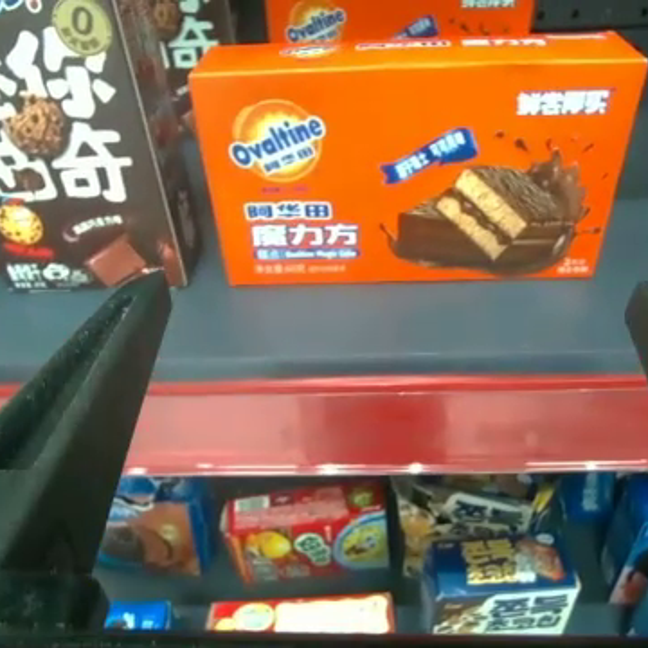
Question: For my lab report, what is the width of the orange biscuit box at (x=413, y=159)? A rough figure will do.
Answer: 10 cm

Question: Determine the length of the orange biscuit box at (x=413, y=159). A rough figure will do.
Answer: 17 cm

